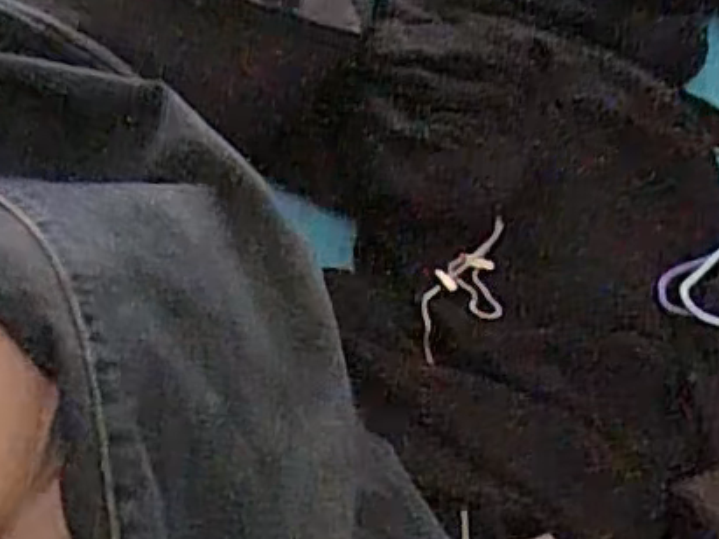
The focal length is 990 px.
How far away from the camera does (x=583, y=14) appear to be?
0.900 m

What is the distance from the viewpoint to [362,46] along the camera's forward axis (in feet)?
2.466

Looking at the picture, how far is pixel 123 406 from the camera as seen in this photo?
18.04 inches

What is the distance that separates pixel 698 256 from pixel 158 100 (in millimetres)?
371

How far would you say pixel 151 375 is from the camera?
0.476 metres

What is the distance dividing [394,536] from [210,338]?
14.1cm

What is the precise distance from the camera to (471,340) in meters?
0.624

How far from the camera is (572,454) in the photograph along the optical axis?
1.911ft

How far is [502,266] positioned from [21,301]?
1.007ft

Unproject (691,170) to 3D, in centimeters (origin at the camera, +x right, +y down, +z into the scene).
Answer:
(24.9, -7.4, 76.1)

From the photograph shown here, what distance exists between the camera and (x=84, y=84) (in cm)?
66.0

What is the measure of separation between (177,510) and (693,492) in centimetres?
29.6

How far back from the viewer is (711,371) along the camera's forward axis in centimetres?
61.4

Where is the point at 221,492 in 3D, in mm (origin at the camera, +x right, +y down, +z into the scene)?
(-67, 108, 471)

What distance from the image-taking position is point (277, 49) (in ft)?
2.488

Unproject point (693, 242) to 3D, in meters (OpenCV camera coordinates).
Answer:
(0.223, -0.018, 0.677)
